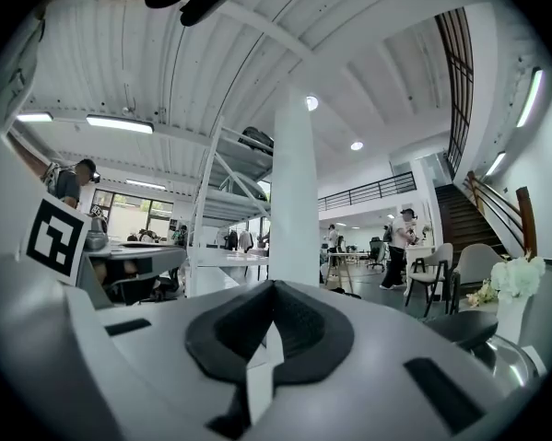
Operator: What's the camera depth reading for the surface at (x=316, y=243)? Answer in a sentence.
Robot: That's 85.0 centimeters.
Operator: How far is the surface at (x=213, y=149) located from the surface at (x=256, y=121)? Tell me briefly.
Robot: Around 142.0 centimeters, point to point.
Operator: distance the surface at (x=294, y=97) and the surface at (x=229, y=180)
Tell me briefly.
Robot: approx 95.7 centimeters
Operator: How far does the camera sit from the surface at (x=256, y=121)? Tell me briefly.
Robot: Approximately 175.2 centimeters.
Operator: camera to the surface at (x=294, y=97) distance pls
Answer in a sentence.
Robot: That's 98.1 centimeters.
